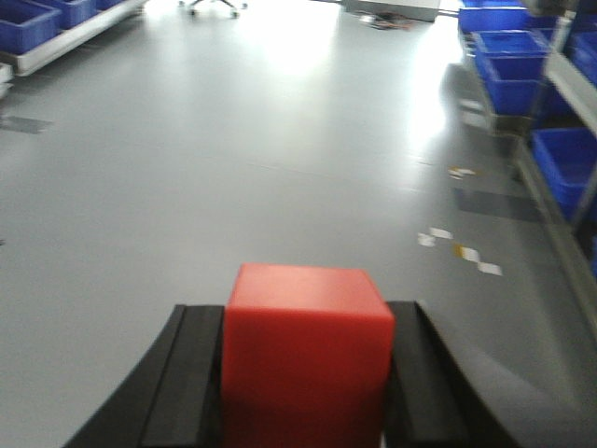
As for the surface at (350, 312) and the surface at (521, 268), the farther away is the surface at (521, 268).
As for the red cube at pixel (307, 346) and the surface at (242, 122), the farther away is the surface at (242, 122).
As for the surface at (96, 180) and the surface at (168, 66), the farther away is the surface at (168, 66).
